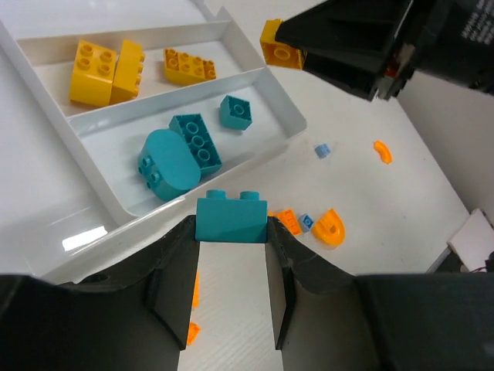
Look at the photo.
What is the real-world size of the yellow brick at (93, 71) at its longest? Use cm. Format: JSON
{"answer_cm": 5.7}

Measured side to side, is the teal lego at (168, 168) larger than 10cm? Format: JSON
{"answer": false}

When you look at this photo, can you tell me which of the two, the tiny blue lego at (225, 219) or the teal lego at (168, 168), is positioned farther away from the camera that took it? Format: JSON
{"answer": "teal lego"}

